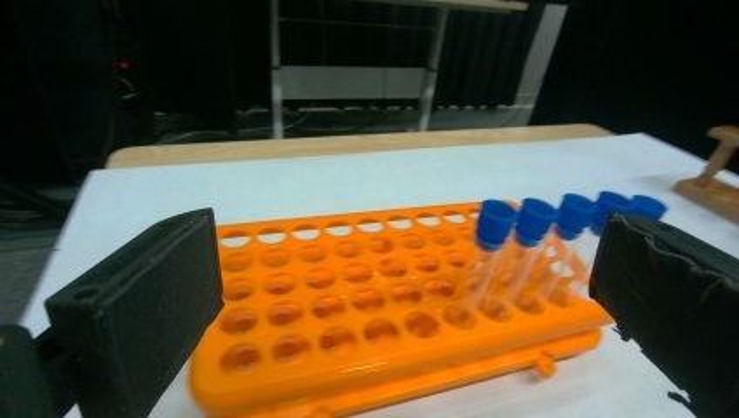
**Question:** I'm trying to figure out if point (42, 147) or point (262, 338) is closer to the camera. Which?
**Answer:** Going with point (262, 338).

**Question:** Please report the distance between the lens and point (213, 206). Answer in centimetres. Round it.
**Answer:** That's 35 centimeters.

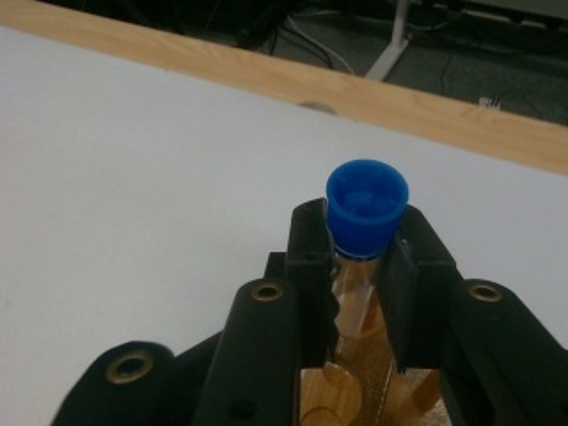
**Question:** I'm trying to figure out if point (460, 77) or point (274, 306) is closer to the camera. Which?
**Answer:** Going with point (274, 306).

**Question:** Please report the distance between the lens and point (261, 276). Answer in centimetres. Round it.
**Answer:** That's 24 centimeters.

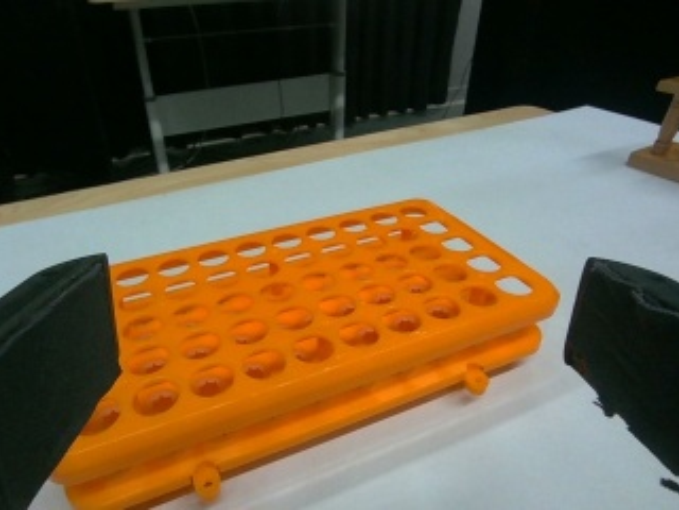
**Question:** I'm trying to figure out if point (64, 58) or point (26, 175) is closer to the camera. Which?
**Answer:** Going with point (64, 58).

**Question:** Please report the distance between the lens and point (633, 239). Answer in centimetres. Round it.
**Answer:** That's 38 centimeters.

